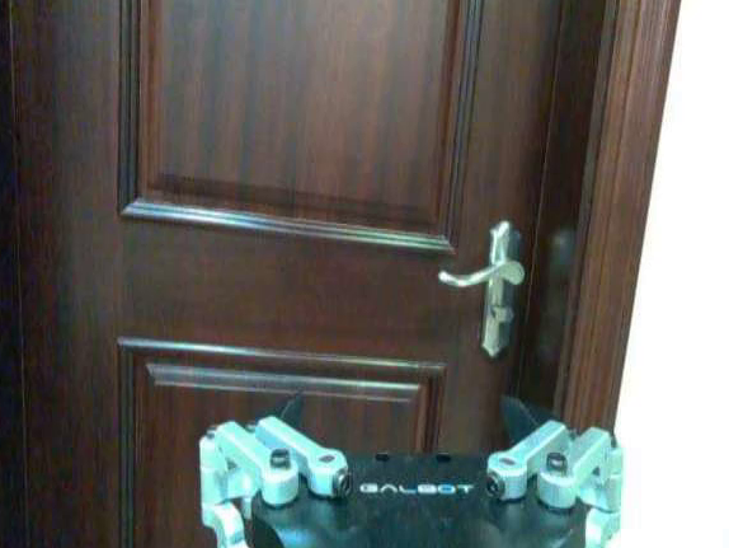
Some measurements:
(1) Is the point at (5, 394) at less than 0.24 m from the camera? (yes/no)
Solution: no
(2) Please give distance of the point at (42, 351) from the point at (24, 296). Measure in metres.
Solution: 0.064
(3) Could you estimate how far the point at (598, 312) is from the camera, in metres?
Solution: 0.524
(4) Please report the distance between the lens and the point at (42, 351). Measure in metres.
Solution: 0.626
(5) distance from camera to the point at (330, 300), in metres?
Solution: 0.633
